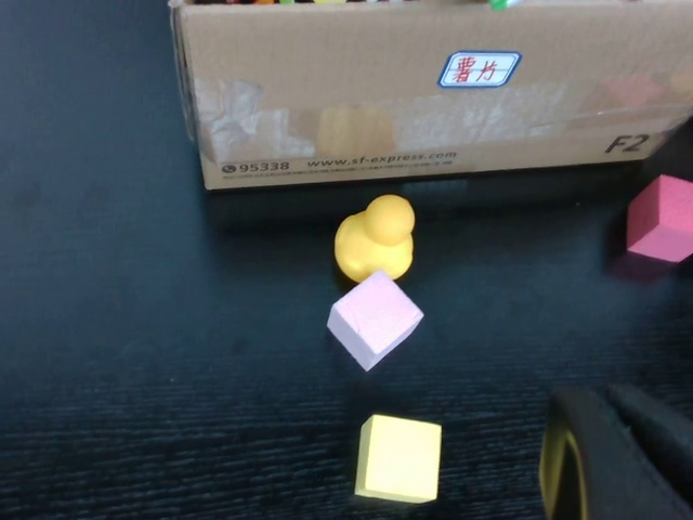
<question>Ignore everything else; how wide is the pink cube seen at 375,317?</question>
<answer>~4.8 centimetres.</answer>
